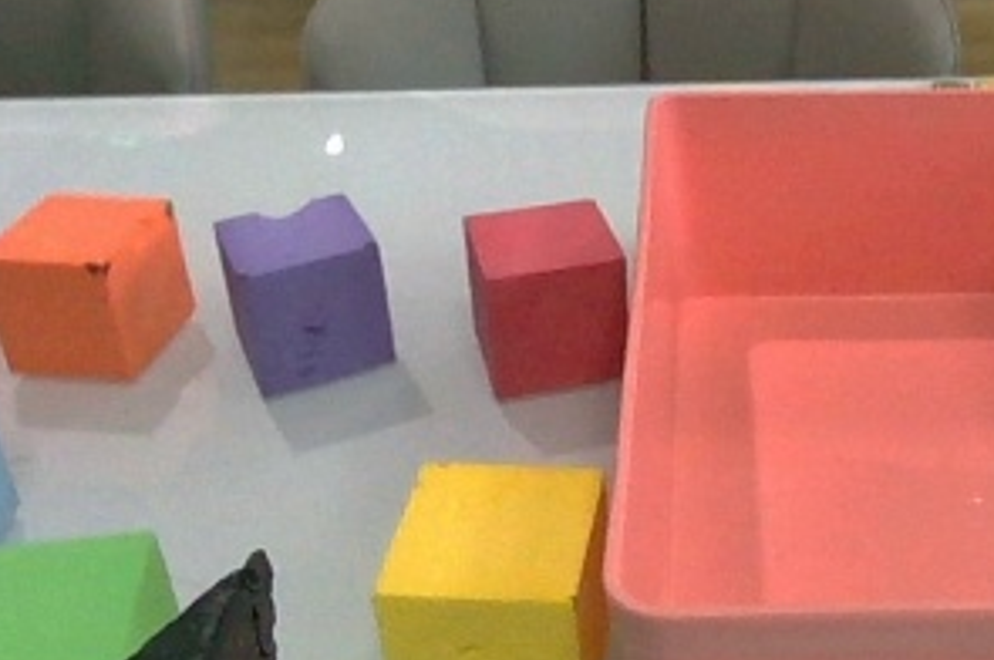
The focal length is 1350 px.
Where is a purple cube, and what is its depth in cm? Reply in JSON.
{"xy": [308, 284], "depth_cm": 56.1}
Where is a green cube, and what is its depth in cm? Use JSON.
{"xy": [25, 624], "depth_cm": 37.7}
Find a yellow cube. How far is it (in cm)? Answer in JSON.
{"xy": [486, 597], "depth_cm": 38.0}
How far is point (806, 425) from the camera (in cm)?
55.3
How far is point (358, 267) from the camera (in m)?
0.568
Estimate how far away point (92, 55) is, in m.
1.061
